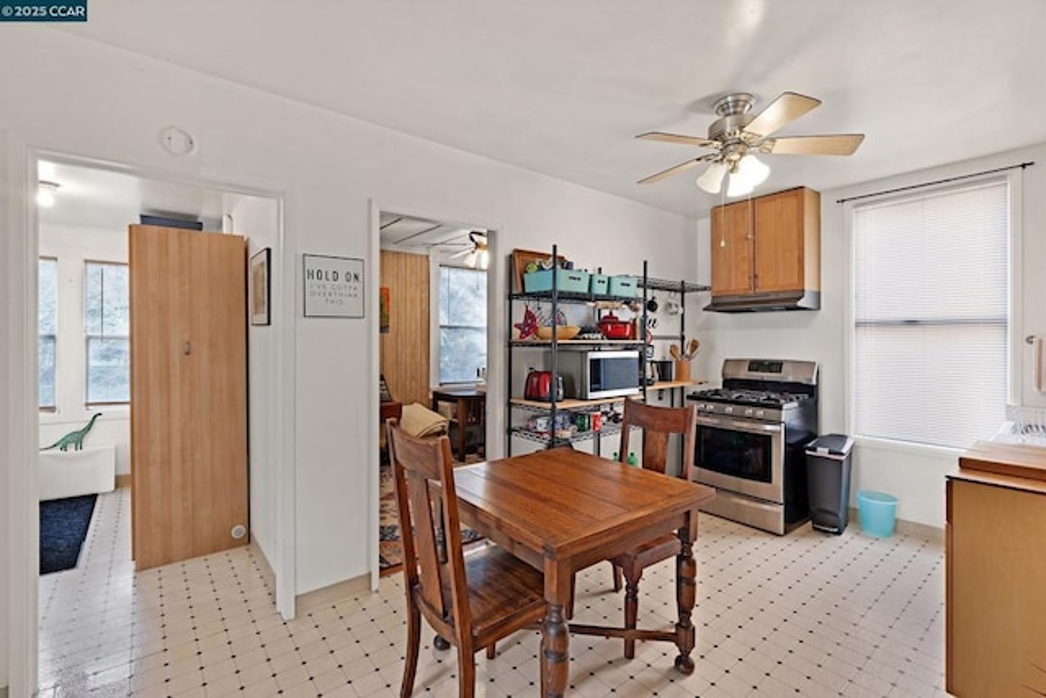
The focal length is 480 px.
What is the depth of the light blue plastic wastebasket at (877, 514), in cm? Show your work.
Opposite edges: (876, 491), (877, 537)
True size ≈ 32.9 cm
Size in pixels = √((877 - 876)² + (537 - 491)²) = 46 px
Distance from the camera = focal length · true size / size in pixels = 480 · 32.9 / 46 = 343.3 cm
